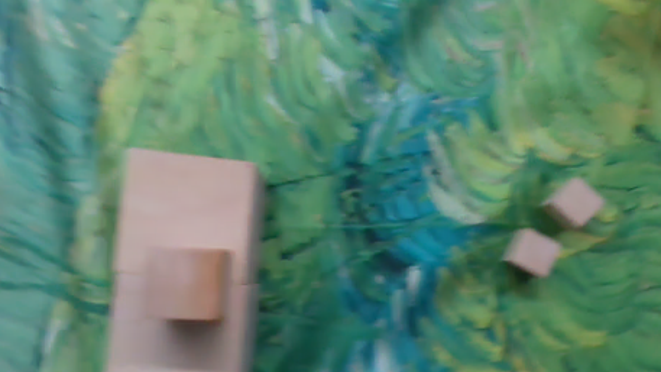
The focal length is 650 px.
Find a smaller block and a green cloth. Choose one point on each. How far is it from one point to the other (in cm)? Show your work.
Smaller block: pixel (574, 204), depth ≈ 35.2 cm
Green cloth: pixel (423, 87), depth ≈ 37.5 cm
Offset across the image ≈ 10.3 cm
Depth offset = 37.5 - 35.2 = 2.3 cm
Distance = √(offset across the image² + depth offset²) = √(10.3² + 2.3²) = 10.6 cm
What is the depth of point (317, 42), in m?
0.375
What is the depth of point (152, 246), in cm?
30.7
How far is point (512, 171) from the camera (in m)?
0.370
